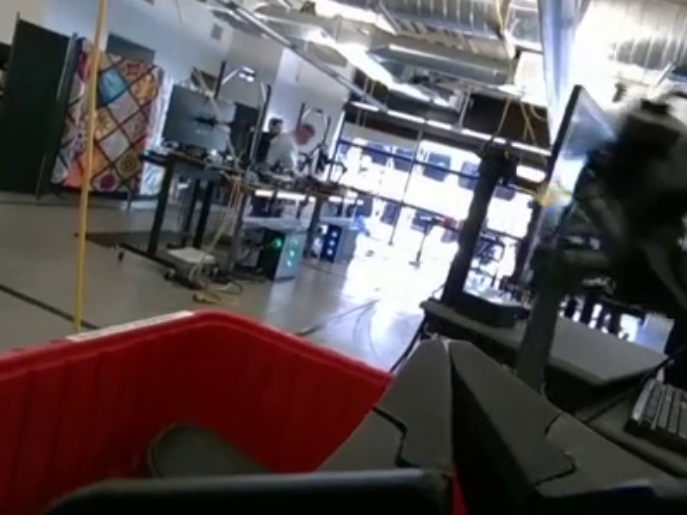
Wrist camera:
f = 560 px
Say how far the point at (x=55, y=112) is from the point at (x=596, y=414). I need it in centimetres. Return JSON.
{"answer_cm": 558}
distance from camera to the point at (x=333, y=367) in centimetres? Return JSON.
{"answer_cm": 57}
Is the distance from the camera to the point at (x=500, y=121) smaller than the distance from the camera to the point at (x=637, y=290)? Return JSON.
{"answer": false}
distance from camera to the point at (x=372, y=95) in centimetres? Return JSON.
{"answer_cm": 576}
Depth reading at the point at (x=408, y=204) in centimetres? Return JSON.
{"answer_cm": 538}
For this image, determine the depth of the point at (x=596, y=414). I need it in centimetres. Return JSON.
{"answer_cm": 102}
